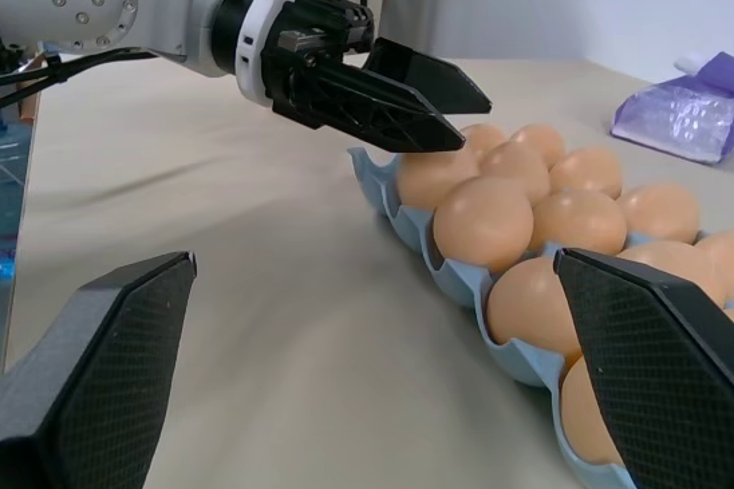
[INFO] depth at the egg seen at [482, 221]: 8.5in.
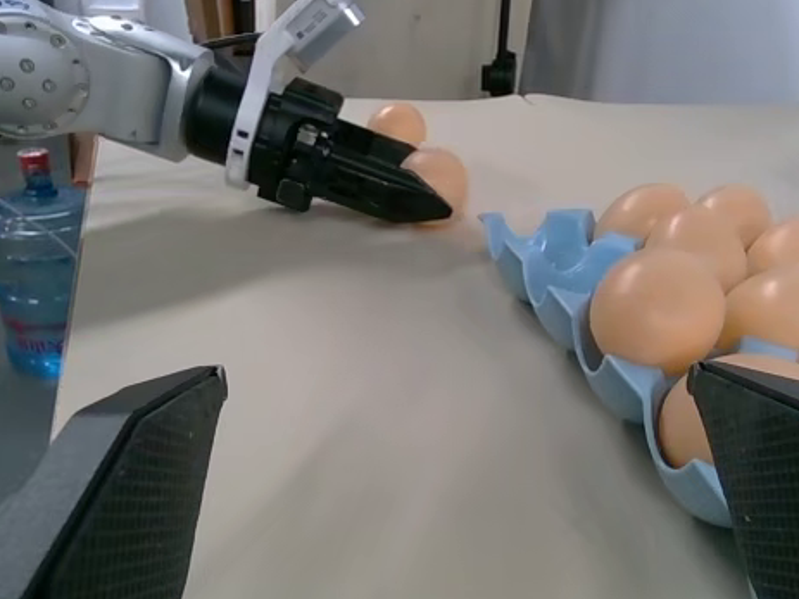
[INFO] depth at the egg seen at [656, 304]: 8.3in.
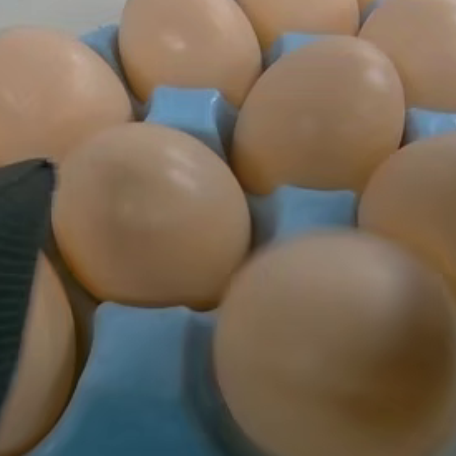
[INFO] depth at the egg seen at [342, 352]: 3.6in.
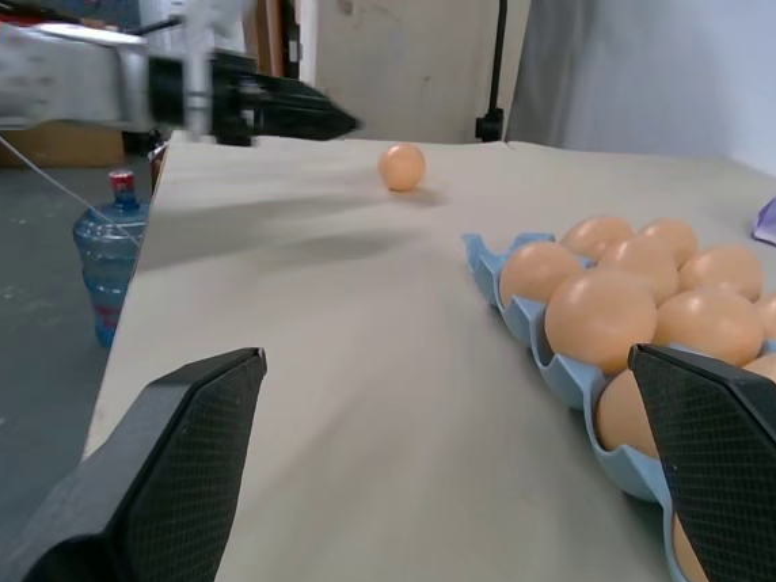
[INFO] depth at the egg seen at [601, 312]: 7.9in.
